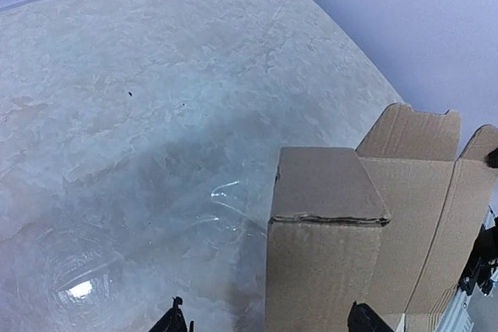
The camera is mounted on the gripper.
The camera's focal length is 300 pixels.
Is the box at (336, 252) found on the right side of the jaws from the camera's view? yes
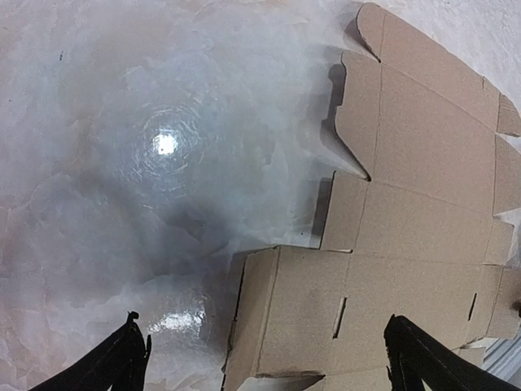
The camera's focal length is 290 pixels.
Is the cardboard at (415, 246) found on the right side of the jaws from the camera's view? yes
